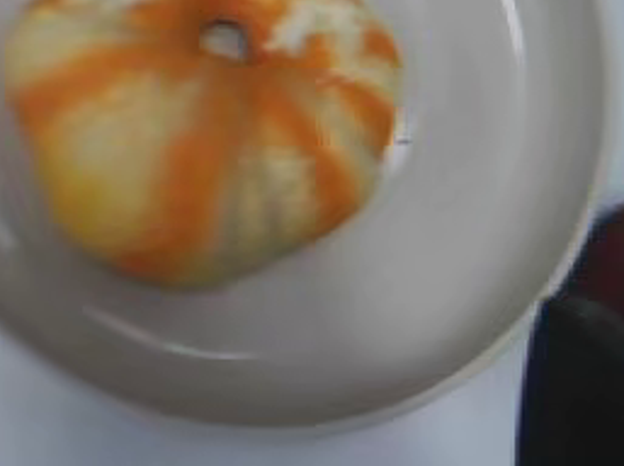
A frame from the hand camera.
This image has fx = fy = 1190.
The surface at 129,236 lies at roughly 0.29 meters from the camera.
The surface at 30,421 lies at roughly 0.34 meters from the camera.
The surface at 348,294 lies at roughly 0.35 meters from the camera.
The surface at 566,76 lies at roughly 0.36 meters from the camera.
